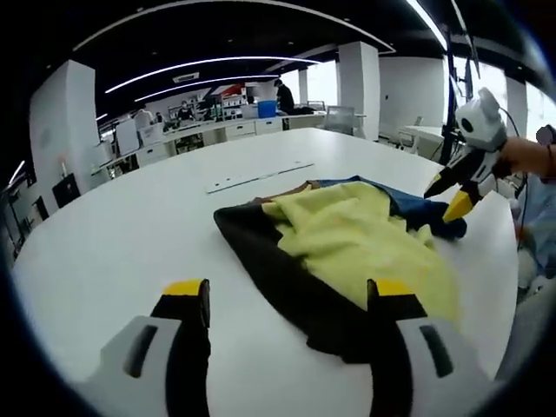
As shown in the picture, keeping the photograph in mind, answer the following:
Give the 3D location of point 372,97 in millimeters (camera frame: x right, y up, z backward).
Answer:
(2010, 2518, -3406)

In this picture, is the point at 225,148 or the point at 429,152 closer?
the point at 225,148

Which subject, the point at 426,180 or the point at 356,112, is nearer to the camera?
the point at 426,180

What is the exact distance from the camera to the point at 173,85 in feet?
13.133

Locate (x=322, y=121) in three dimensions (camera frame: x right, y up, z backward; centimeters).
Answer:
(63.3, 146.1, -290.4)

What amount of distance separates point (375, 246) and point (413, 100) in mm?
4811

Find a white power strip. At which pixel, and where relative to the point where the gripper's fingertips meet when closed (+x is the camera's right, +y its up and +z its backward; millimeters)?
(258, 176), offset (-66, 122, -325)

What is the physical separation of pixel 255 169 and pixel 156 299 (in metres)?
0.398

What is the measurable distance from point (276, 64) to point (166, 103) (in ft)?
12.928

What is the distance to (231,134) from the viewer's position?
2112 millimetres

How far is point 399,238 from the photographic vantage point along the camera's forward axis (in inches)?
6.60

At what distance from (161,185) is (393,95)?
5.070m

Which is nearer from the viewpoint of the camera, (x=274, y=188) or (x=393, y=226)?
(x=393, y=226)

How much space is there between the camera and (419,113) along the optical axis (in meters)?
3.049

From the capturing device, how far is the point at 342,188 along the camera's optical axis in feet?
0.944

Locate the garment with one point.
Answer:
(348, 239)

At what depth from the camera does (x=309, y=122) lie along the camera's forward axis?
2847 mm

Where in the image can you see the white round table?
(113, 234)

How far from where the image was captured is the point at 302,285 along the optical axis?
0.159 meters

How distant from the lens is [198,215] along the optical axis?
0.326m
